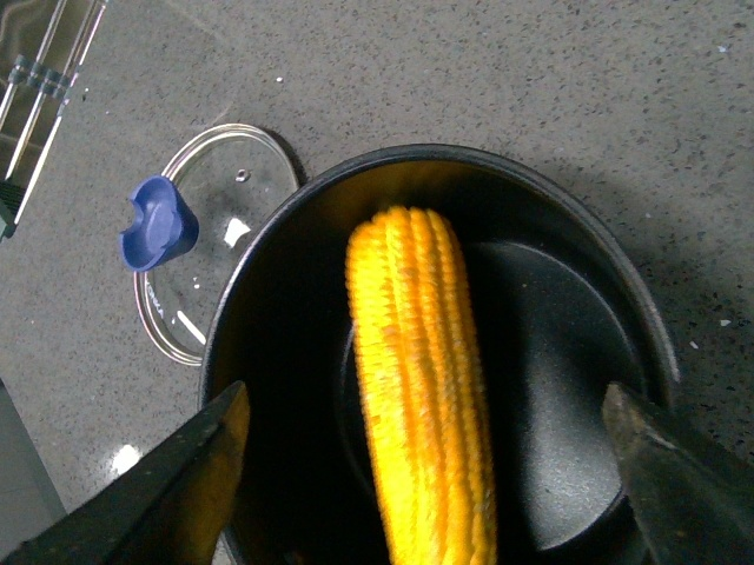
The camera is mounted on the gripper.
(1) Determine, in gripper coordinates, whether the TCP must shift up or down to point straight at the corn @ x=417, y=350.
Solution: Down
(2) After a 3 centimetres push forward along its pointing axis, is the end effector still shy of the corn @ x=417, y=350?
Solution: Yes
